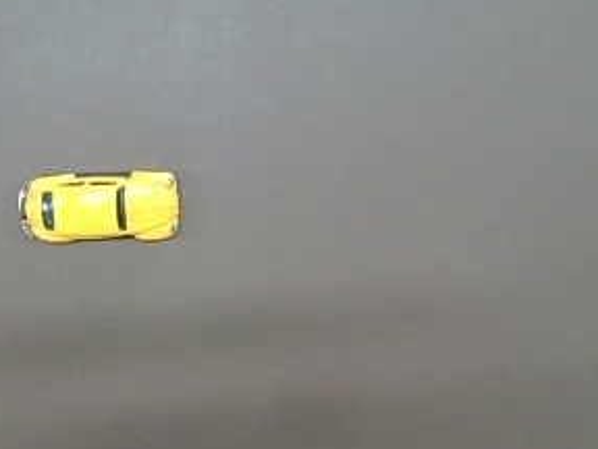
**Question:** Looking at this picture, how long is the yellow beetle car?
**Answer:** approximately 11 cm

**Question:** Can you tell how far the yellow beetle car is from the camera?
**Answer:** approximately 54 cm

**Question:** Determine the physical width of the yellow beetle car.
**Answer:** approximately 4 cm

